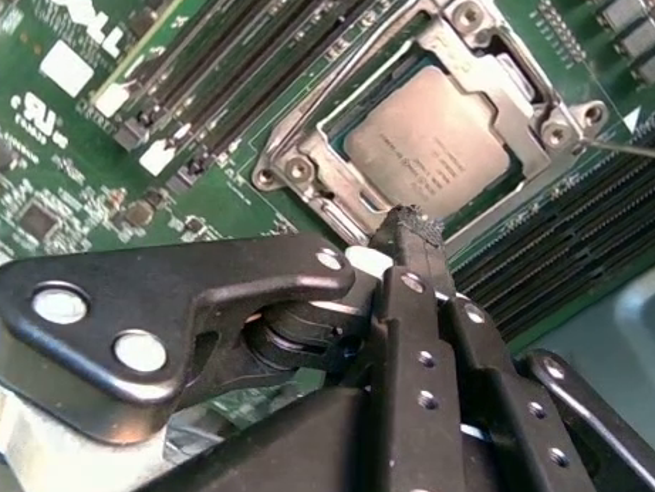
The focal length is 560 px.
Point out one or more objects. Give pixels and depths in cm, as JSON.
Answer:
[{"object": "silvery cpu cover", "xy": [311, 157], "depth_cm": 18.4}]

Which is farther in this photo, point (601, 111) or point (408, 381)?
point (601, 111)

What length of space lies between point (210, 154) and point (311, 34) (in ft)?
0.162

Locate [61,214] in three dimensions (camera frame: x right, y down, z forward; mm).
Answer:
(-95, -11, 208)

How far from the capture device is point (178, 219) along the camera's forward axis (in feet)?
0.675

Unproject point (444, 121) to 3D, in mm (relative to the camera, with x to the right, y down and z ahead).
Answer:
(36, -38, 174)

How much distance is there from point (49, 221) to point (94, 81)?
5.6cm

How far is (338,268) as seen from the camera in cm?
11.3

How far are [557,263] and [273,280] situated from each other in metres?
0.137

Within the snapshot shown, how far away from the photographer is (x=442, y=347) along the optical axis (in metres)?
0.099

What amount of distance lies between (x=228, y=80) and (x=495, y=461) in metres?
0.138

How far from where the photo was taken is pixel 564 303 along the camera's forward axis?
0.680 ft

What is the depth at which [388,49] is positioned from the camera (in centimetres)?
17.3

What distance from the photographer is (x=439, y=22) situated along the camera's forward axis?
162 millimetres

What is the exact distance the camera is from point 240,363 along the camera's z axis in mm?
107

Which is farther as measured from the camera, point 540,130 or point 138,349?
point 540,130

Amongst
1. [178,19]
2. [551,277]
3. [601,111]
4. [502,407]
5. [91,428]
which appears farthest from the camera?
[551,277]

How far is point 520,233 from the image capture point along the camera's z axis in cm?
19.5
